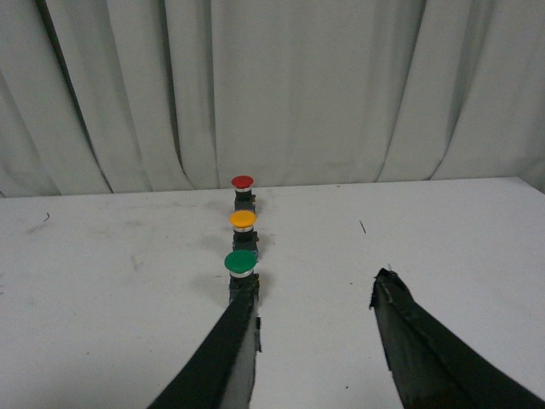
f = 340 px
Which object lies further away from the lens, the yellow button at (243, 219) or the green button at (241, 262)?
the yellow button
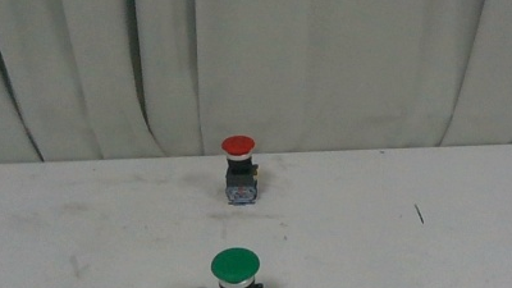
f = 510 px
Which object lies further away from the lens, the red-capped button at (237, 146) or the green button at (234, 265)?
the red-capped button
